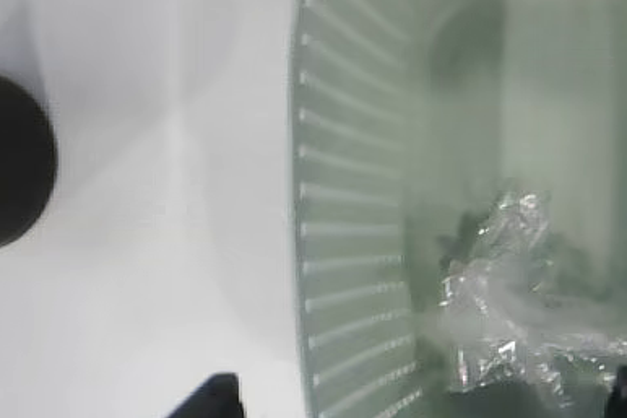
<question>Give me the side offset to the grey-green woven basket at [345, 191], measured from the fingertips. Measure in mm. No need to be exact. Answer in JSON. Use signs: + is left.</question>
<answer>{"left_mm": 22}</answer>
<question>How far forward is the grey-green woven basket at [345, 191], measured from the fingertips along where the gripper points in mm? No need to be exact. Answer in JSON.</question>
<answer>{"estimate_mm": 148}</answer>
